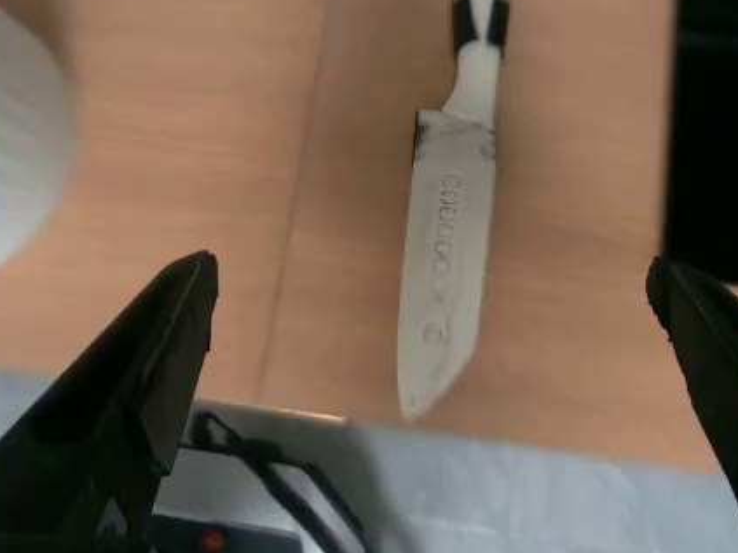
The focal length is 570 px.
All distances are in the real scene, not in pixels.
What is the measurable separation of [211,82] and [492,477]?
880mm

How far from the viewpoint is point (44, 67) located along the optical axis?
0.332m

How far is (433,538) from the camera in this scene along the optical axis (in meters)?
1.024

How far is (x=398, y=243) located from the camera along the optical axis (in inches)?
12.68

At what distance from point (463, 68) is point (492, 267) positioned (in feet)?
0.376

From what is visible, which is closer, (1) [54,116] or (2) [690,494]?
(1) [54,116]

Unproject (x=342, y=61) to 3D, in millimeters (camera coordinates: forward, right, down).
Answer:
(353, -16, -132)

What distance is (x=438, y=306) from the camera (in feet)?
0.979

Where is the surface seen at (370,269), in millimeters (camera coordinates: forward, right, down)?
(320, 1, -4)

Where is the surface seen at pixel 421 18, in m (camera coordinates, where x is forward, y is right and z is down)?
(0.355, 0.033, -0.161)

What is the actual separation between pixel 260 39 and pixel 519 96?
16.4 cm

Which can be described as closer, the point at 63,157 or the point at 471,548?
the point at 63,157

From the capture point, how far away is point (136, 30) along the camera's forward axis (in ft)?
1.218

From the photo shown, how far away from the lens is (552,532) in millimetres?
995

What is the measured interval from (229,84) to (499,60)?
164 millimetres

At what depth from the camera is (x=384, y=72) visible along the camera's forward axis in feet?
1.142

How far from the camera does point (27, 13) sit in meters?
0.380

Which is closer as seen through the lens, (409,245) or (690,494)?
(409,245)

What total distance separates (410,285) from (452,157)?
75 mm

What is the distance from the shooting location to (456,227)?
0.306 m

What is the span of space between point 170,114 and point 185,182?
0.047 meters
